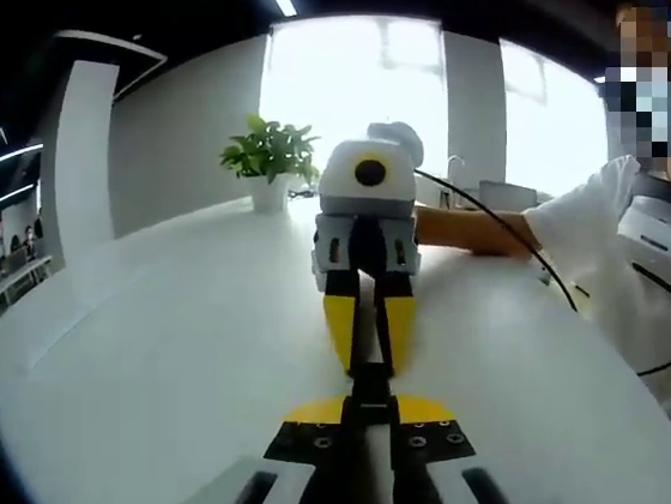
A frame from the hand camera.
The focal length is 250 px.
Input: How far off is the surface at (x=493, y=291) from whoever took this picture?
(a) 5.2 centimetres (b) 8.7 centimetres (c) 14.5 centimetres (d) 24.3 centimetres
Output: (d) 24.3 centimetres
